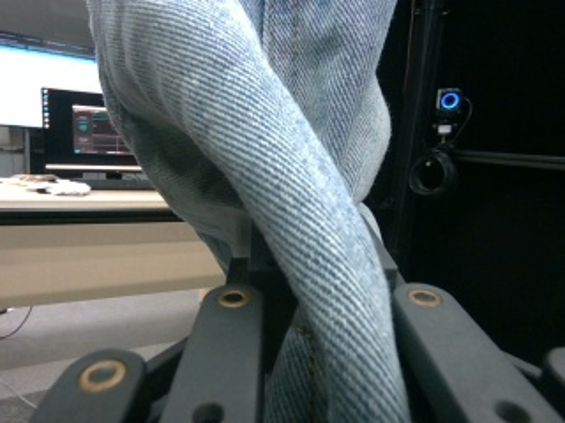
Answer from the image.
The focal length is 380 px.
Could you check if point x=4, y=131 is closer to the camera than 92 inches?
nope

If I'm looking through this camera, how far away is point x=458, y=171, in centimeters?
138.6

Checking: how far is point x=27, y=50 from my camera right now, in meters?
3.745

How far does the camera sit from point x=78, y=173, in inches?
68.2

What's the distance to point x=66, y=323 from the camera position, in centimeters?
200.0

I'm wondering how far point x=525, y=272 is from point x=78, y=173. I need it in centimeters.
182.2

